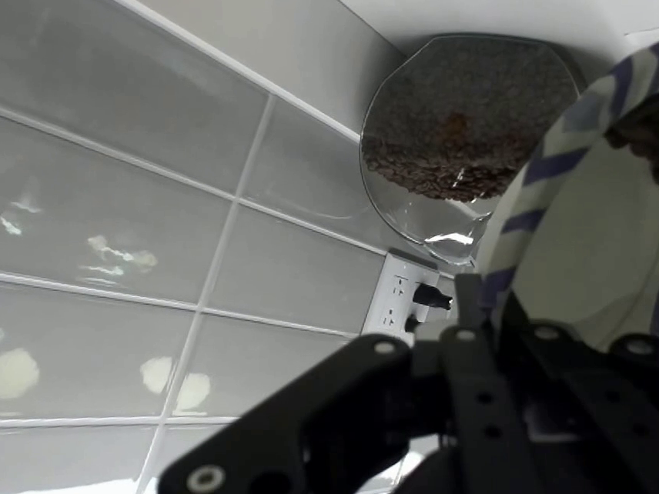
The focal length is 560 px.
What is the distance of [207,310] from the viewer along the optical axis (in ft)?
1.687

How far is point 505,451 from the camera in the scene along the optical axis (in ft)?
0.267

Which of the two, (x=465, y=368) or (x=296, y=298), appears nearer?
(x=465, y=368)

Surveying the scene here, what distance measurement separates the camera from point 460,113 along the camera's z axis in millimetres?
471

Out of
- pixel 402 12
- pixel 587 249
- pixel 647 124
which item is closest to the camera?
pixel 647 124

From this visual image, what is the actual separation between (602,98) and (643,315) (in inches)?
3.97

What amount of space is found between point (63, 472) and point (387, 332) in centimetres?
36.7

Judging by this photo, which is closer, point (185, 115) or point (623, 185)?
point (623, 185)

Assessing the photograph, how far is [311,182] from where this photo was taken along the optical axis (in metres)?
0.561

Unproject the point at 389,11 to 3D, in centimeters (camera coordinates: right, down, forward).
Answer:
(5.3, -21.0, 49.8)

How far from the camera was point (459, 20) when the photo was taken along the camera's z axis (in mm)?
471

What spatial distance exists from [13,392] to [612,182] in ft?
1.370

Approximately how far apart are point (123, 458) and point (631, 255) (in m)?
0.452

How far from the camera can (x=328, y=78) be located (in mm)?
525

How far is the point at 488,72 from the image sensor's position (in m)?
0.463

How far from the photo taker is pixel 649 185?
0.553 feet

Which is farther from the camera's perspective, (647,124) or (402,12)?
(402,12)

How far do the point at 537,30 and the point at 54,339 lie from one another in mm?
438

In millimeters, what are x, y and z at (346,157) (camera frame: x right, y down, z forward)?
(19, -93, 586)

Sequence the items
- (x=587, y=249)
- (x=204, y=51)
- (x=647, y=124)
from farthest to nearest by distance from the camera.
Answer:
(x=204, y=51) → (x=587, y=249) → (x=647, y=124)

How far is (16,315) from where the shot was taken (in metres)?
0.408

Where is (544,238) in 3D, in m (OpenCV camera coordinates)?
(0.066, -0.003, 0.169)

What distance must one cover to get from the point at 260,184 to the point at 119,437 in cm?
24.4
